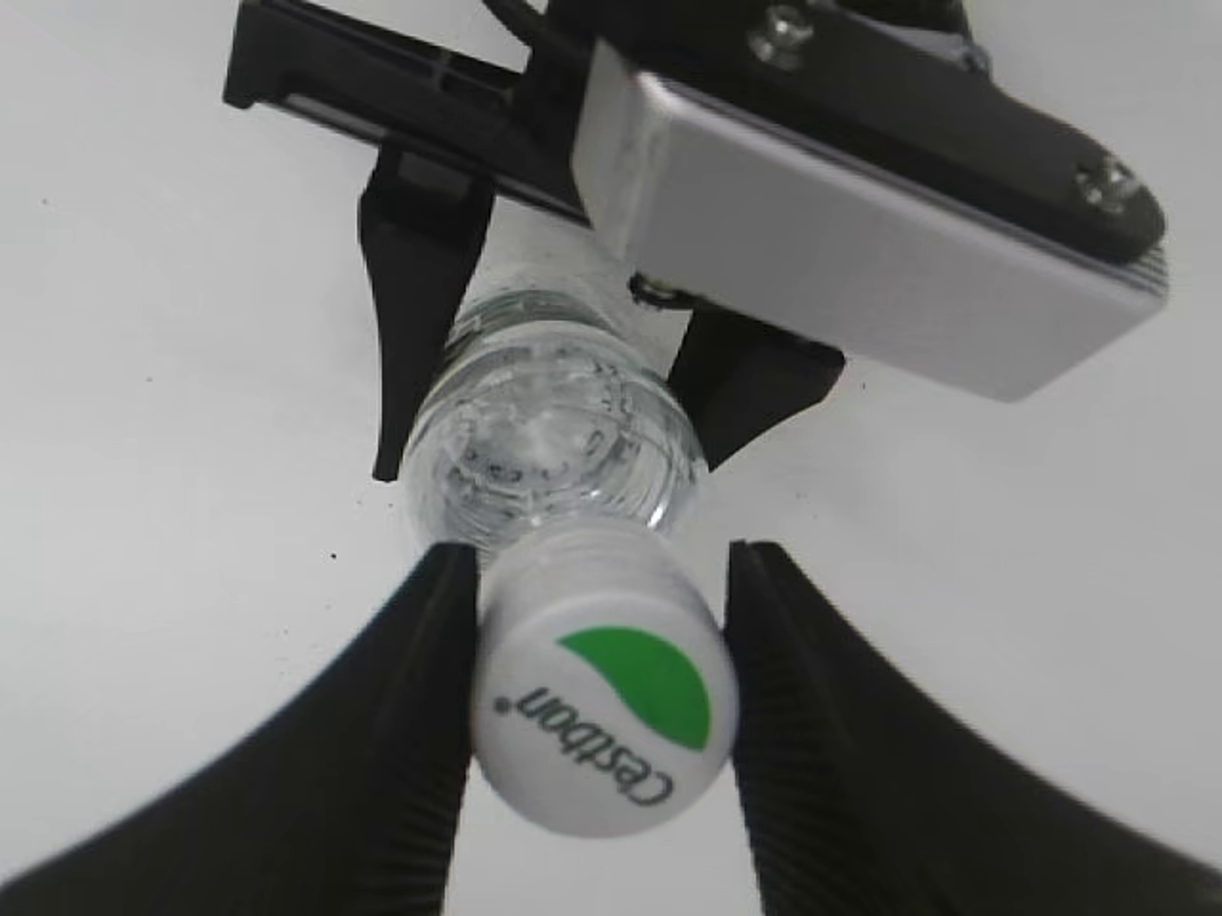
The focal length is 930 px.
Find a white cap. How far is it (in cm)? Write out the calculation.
Location: (604, 701)
Endpoints: (605, 520), (605, 836)
Size in the image = 836 - 520 = 316 px
Physical size ≈ 3.5 cm
Depth = focal length * physical size / size in the image = 930 * 3.5 / 316 = 10.3 cm
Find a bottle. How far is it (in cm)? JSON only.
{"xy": [527, 449], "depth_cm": 16.2}
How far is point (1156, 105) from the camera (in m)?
0.278
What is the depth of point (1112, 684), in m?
0.318
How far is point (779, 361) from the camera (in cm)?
18.2
